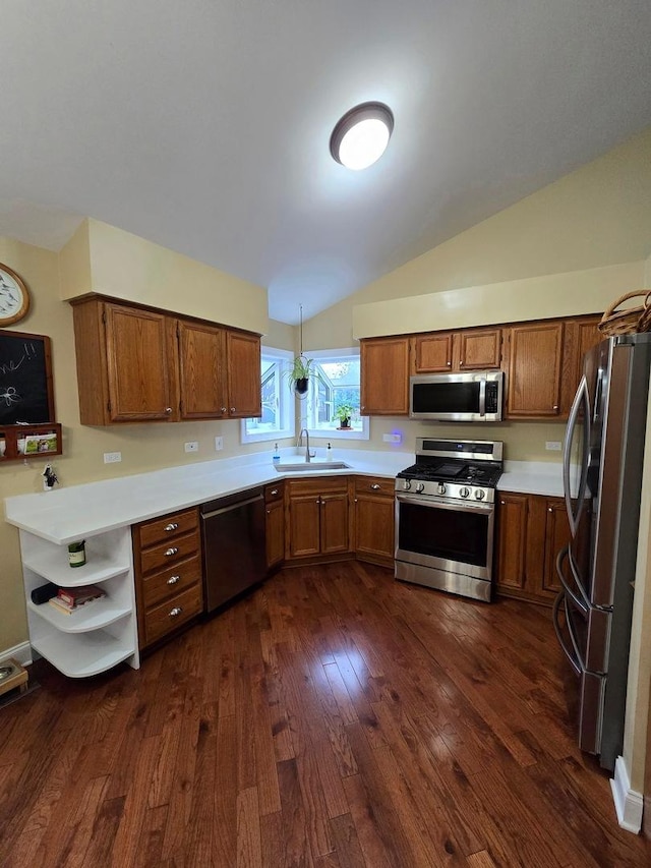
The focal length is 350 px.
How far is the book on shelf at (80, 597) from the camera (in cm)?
208.8
